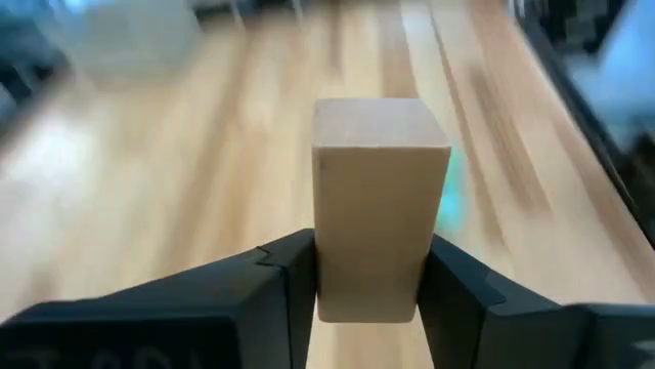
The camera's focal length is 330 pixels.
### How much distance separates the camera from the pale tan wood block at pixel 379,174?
7.5 centimeters

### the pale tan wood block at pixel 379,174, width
3.0 centimeters

